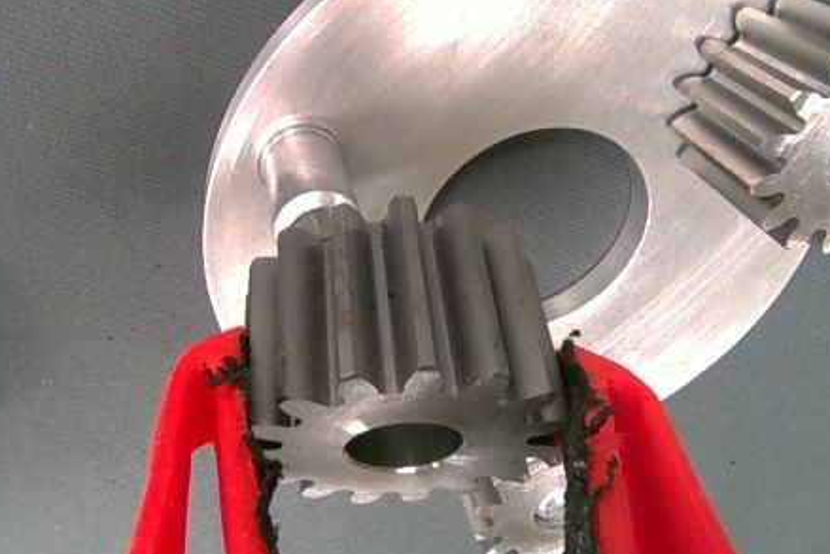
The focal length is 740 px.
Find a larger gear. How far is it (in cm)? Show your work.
Pixel: (407, 377)
Endpoints: (250, 368), (547, 331)
Span in the image = sqrt((547 - 250)^2 + (368 - 331)^2) = 299 px
True span ≈ 3.5 cm
Distance from the camera = focal length * true span / span in the image = 740 * 3.5 / 299 = 8.7 cm
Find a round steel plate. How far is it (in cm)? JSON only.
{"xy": [507, 17], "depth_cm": 13.0}
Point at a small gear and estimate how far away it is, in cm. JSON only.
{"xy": [796, 127], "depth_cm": 11.9}
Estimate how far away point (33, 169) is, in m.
0.140
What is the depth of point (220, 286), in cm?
15.2
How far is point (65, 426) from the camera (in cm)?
17.5
